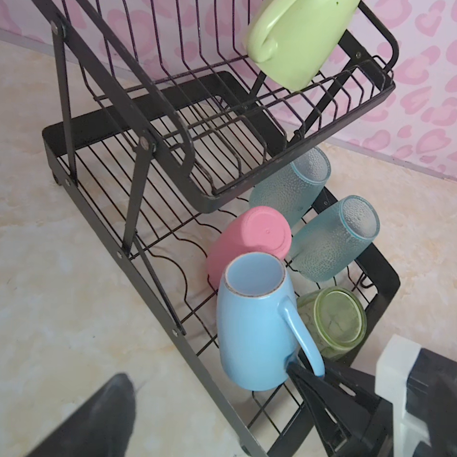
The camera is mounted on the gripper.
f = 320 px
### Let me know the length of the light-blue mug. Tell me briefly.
The real-world length of the light-blue mug comes to approximately 11.7cm.

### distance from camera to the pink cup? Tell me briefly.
The camera is separated from the pink cup by 33.3cm.

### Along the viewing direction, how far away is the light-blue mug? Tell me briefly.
The z-distance from the camera to the light-blue mug is 27.3cm.

